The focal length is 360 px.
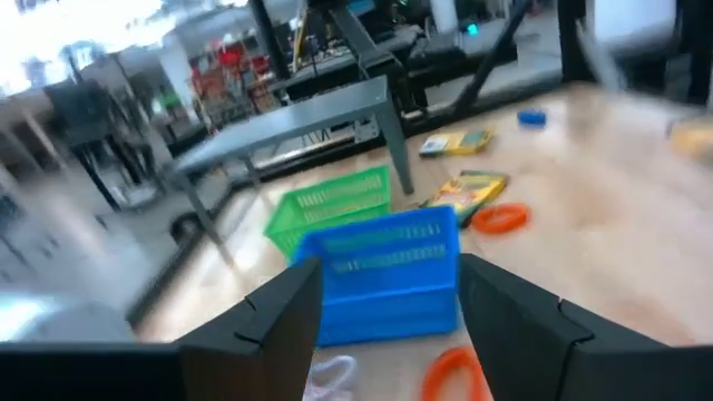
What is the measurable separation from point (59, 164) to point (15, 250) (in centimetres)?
104.4

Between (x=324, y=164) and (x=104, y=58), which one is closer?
(x=324, y=164)

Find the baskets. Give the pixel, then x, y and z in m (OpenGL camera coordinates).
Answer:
(391, 333), at (0.025, -0.101, -0.281)

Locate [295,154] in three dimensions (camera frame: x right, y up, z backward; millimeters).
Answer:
(-142, 111, -803)

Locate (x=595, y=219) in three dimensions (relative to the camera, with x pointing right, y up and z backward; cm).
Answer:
(22.1, -1.5, -33.5)

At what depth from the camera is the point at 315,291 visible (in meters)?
0.09

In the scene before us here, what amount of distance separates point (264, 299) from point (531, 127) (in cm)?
59.5

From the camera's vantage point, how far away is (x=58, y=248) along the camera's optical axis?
12.768ft

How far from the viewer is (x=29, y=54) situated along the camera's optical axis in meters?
3.75

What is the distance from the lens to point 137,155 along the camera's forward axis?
4.02 metres

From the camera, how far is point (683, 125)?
0.41 m

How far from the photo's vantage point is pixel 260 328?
0.06 meters

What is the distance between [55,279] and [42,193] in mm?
1378

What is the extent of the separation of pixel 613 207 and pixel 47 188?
521.4cm

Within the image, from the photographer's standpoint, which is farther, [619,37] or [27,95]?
[27,95]

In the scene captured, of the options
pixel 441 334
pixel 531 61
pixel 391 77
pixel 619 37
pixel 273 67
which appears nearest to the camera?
pixel 441 334

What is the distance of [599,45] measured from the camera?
62.7cm

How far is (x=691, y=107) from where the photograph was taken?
0.46 meters
